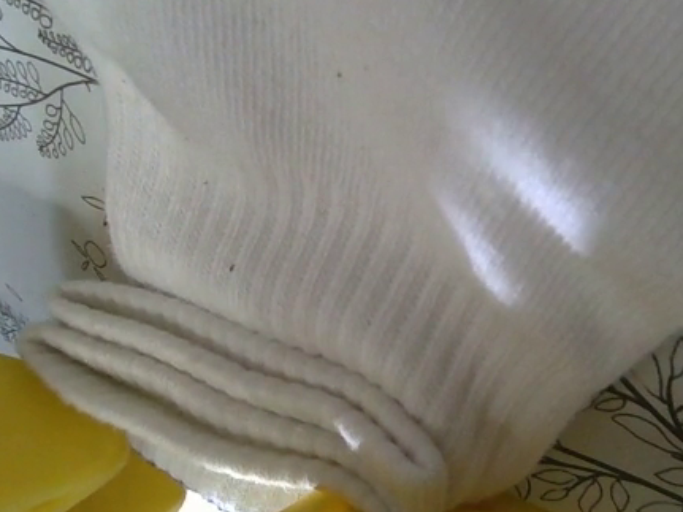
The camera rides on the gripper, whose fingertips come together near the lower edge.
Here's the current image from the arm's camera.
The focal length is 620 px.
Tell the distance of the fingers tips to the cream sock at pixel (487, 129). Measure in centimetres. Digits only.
6.1
